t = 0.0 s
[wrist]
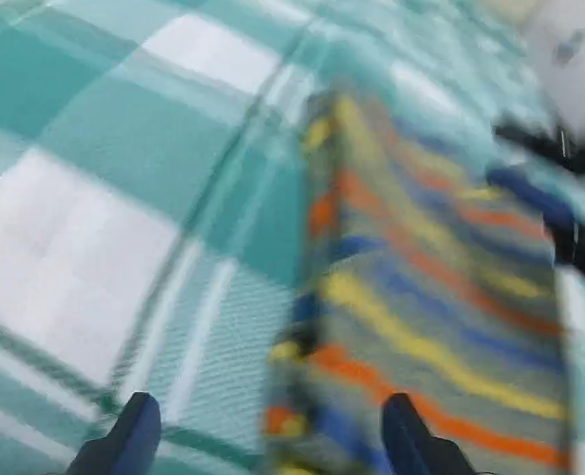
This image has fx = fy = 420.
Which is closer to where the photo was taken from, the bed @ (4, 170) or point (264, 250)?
bed @ (4, 170)
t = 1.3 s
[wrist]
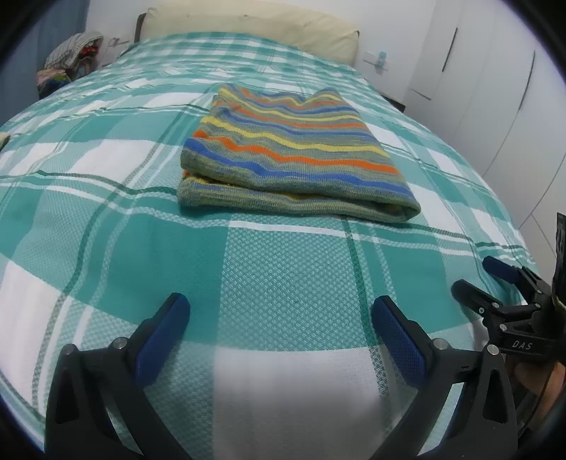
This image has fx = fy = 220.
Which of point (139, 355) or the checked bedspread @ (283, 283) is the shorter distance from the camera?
point (139, 355)
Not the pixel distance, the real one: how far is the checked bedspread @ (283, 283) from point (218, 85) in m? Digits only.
0.394
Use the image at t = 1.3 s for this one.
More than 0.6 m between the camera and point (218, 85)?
No.
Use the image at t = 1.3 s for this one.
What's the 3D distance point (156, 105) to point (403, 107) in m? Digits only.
1.732
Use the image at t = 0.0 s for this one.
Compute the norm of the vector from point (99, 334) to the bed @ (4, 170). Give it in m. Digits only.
0.078
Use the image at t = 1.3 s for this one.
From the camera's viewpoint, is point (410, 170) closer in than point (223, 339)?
No.
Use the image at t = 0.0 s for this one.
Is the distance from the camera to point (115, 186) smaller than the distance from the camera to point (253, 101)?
Yes.
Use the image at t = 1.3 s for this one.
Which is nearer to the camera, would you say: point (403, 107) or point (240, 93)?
point (240, 93)
